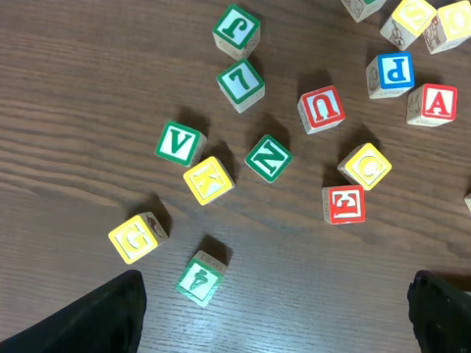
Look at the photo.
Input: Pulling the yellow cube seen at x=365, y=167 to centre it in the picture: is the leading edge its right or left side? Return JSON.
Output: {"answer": "left"}
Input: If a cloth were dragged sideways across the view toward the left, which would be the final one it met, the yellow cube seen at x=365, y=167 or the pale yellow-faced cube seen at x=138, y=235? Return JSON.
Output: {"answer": "the pale yellow-faced cube"}
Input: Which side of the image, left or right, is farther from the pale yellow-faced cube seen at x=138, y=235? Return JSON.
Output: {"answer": "right"}
